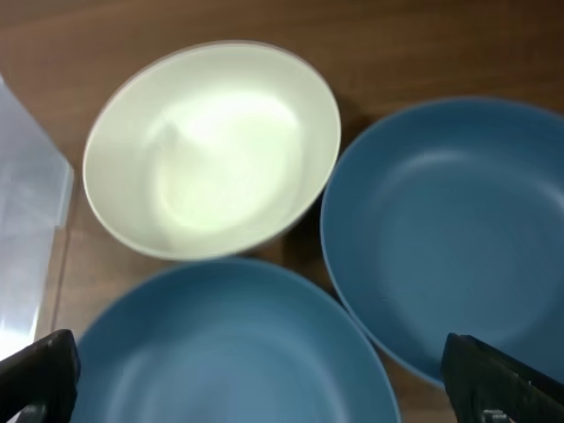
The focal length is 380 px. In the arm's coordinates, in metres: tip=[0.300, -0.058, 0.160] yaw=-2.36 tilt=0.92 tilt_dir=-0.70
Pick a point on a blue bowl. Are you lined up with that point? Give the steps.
Blue bowl: pixel (487, 213)
Going straight down, the gripper lands at: (302, 388)
Gap right in the picture ≈ 0.141 m
Gap up in the picture ≈ 0.118 m
Picture right, in the arm's axes = (cos(yaw), sin(yaw)) = (cos(-2.36), sin(-2.36)) = (-0.710, -0.704)
Picture up, in the arm's axes = (-sin(yaw), cos(yaw)) = (0.704, -0.710)
Move = gap right * picture right + gap up * picture up = 0.141 * (-0.710, -0.704) + 0.118 * (0.704, -0.710) = (-0.017, -0.183) m
New position = tip + move = (0.300, -0.058) + (-0.017, -0.183) = (0.283, -0.241) m
Distance to move = sqrt((-0.017)^2 + (-0.183)^2) = 0.184 m
Lined up (within 0.02 m)? 0.184 >= 0.02, so no
